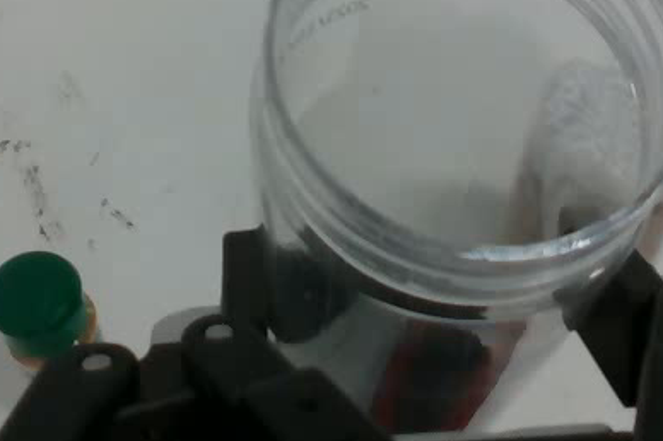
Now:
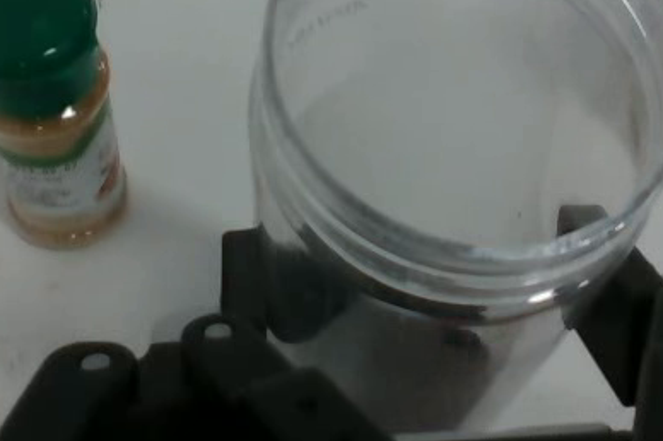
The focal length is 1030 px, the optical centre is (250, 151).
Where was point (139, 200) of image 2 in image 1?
hidden
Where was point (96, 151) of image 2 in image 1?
hidden
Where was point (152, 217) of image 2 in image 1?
hidden
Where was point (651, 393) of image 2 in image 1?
on the gripper
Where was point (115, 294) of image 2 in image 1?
out of view
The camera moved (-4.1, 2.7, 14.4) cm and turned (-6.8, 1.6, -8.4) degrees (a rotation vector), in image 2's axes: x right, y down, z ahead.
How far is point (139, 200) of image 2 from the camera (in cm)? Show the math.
Same point in image 1: hidden, so can't triangulate
Depth ≈ 33.5 cm
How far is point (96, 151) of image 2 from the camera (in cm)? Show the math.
Same point in image 1: hidden, so can't triangulate
Depth ≈ 28.7 cm
